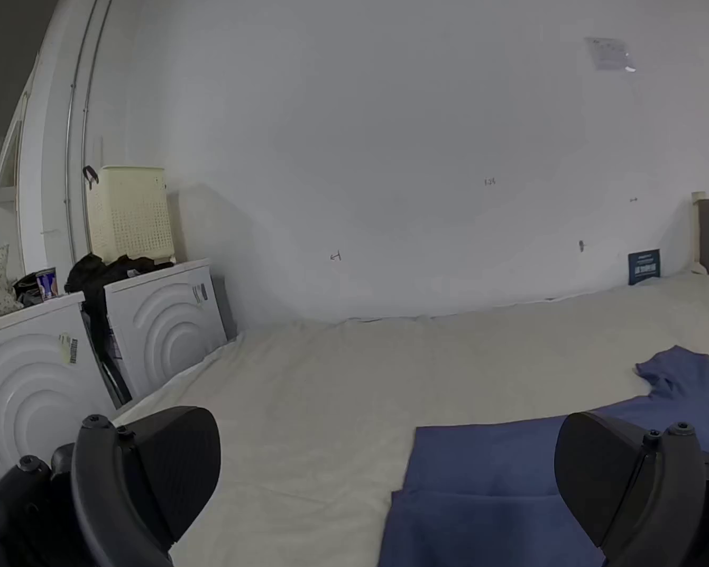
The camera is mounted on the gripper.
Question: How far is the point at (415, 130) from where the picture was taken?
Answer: 101.3 cm

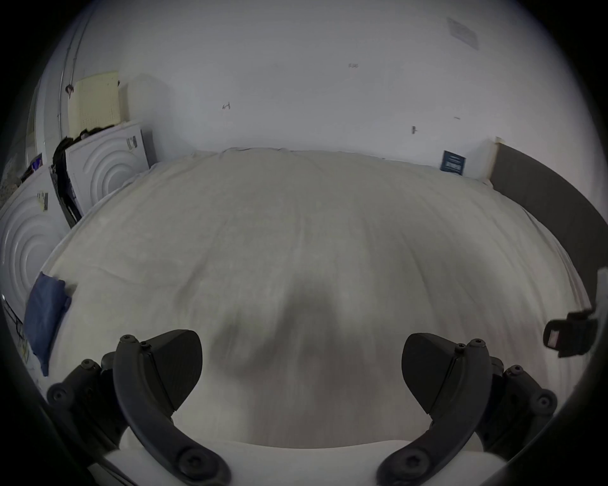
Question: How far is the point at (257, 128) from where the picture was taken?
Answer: 78.5 cm

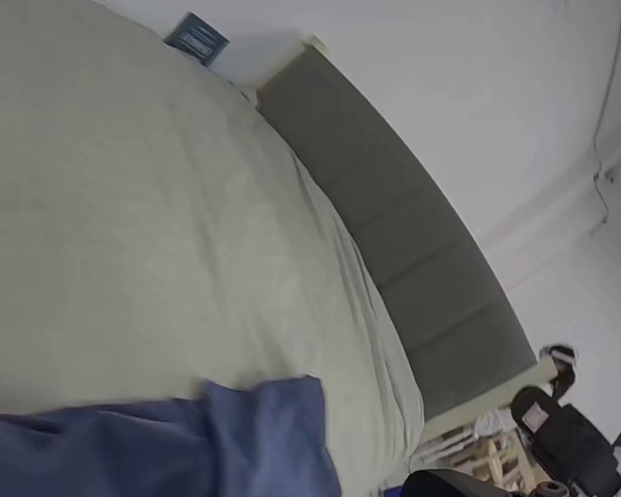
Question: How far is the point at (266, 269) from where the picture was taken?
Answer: 57.0 cm

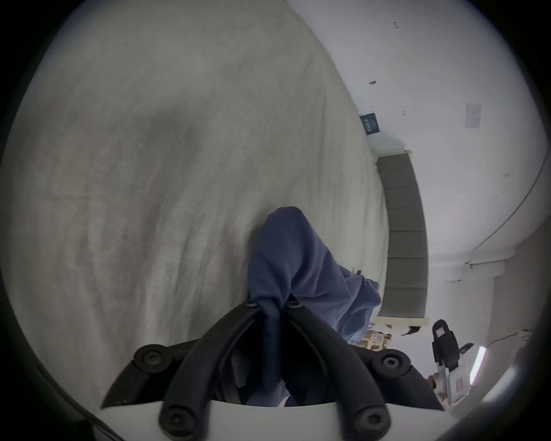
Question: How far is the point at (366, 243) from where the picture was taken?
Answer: 43.8 cm

